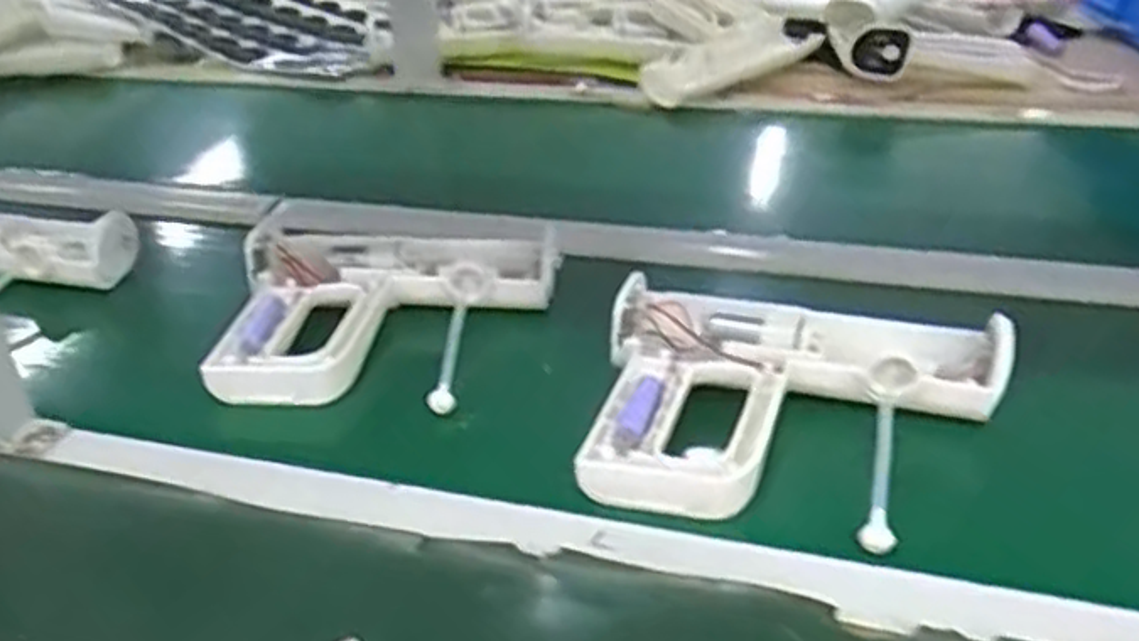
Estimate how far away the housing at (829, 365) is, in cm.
55.5
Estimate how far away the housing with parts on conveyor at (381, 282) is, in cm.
70.2
